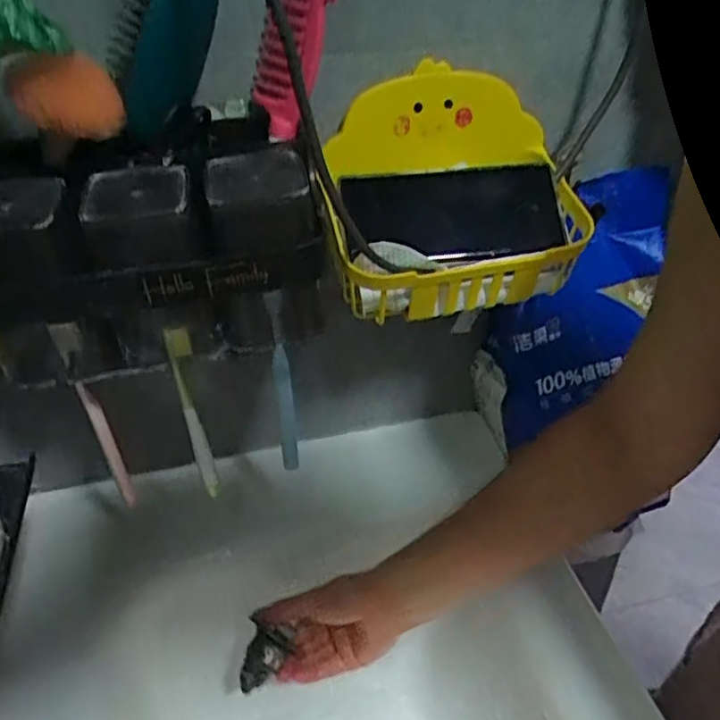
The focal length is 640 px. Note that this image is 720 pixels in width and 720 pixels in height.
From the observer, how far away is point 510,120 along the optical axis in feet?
1.677

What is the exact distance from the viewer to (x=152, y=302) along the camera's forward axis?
38.6 centimetres

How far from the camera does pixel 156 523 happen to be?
590mm

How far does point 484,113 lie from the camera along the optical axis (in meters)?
0.505

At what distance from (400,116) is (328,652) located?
43.2 cm

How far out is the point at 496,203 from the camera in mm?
492

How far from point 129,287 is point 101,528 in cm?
30.4

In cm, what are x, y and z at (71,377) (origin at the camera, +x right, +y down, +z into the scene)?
(-18.7, 1.1, 41.2)

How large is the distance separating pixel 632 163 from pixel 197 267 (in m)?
0.399

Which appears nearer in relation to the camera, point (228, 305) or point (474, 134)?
point (228, 305)

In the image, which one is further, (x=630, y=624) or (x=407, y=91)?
(x=630, y=624)

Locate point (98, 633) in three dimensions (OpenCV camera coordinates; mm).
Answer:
(-215, 226, 524)

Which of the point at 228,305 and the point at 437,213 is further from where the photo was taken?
the point at 437,213

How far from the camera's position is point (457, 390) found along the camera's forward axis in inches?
27.06

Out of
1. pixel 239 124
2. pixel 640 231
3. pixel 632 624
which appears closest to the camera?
pixel 239 124

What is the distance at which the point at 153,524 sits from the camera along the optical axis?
23.20 inches

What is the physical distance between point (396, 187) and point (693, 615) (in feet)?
4.199

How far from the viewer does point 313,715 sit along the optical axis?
1.842ft

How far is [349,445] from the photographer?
2.155 ft

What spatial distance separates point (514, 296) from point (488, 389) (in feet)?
0.519

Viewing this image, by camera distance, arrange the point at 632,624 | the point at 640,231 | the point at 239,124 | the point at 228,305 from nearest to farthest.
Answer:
the point at 228,305 → the point at 239,124 → the point at 640,231 → the point at 632,624

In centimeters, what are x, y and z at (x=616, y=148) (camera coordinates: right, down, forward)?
(22.2, -18.3, 55.0)

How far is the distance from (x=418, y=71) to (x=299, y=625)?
0.441m
